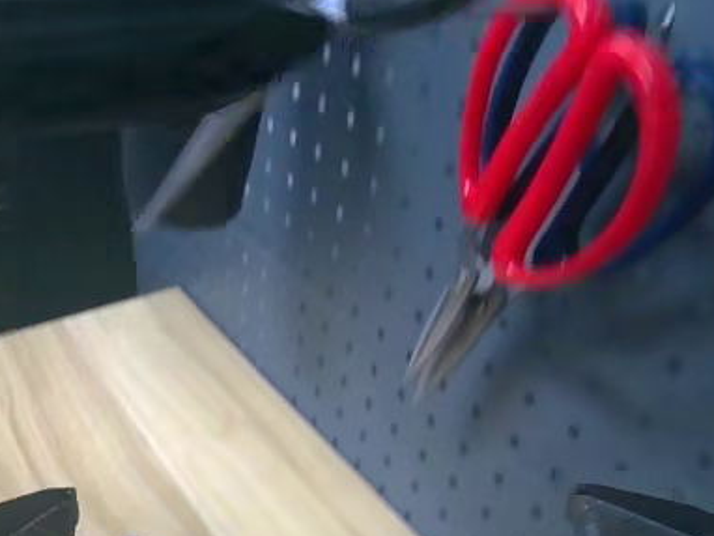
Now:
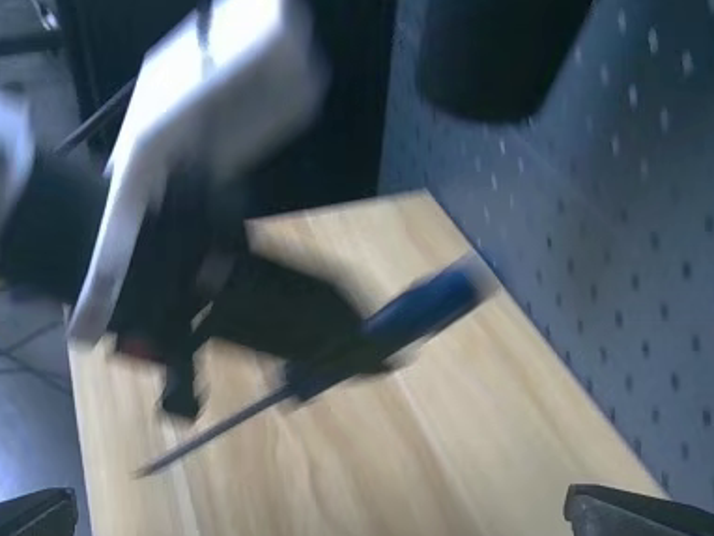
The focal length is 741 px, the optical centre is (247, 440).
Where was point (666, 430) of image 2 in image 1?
[397, 471]
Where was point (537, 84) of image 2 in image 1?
[227, 192]
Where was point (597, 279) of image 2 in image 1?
[321, 349]
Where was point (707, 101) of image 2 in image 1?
[365, 197]
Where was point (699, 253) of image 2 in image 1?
[387, 318]
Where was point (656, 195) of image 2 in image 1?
[347, 274]
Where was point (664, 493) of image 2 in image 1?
[408, 527]
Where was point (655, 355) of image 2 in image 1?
[375, 408]
